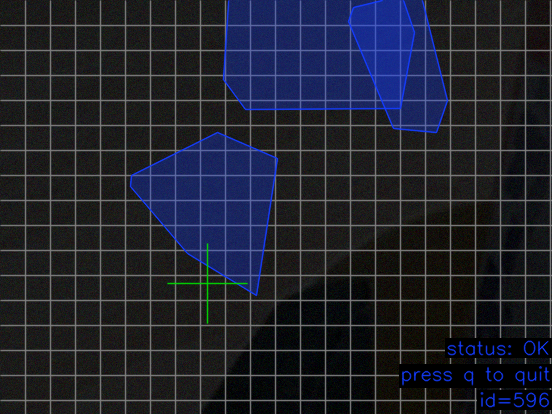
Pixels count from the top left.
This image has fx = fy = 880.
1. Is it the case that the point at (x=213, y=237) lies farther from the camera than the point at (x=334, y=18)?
No.
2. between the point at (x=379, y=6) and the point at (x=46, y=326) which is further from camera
The point at (x=379, y=6).
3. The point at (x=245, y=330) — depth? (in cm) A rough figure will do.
25 cm.
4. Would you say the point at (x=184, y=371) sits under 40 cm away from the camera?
Yes.
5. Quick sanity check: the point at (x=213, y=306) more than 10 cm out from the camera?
Yes.
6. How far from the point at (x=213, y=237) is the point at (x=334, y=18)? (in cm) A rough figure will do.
11 cm.
